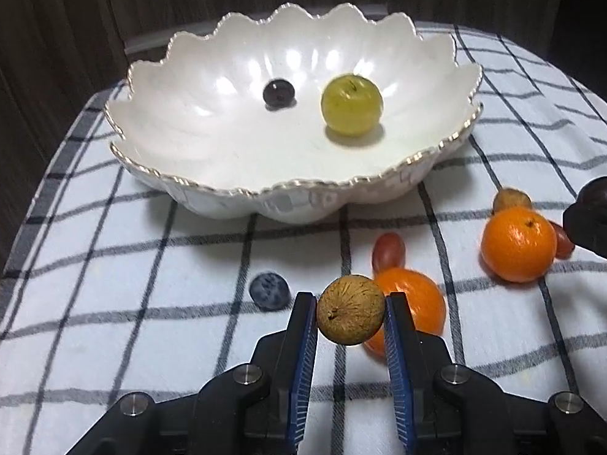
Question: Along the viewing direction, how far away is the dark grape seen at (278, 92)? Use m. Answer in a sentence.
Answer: The z-distance from the camera to the dark grape seen at (278, 92) is 0.319 m.

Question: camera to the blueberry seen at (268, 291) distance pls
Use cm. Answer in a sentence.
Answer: The z-distance from the camera to the blueberry seen at (268, 291) is 19.8 cm.

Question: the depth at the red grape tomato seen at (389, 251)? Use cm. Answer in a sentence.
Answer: The estimated depth of the red grape tomato seen at (389, 251) from the camera is 21.4 cm.

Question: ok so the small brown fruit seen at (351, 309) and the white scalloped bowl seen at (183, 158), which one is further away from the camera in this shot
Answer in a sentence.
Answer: Of the small brown fruit seen at (351, 309) and the white scalloped bowl seen at (183, 158), the one with the larger depth is the white scalloped bowl.

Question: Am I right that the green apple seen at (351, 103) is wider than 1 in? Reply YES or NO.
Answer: YES

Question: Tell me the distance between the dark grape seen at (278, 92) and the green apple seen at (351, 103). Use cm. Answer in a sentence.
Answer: The direct distance between the dark grape seen at (278, 92) and the green apple seen at (351, 103) works out to 8.5 cm.

